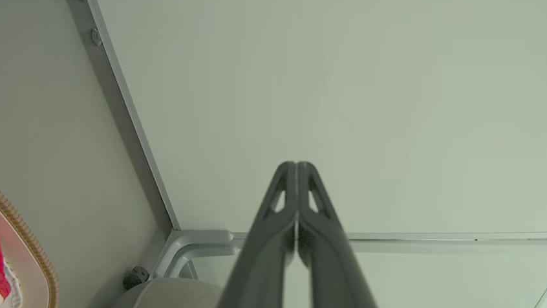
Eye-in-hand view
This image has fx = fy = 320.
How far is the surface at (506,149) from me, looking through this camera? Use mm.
Approx. 721 mm
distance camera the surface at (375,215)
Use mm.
Approx. 882 mm
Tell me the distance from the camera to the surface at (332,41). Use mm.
Approx. 675 mm
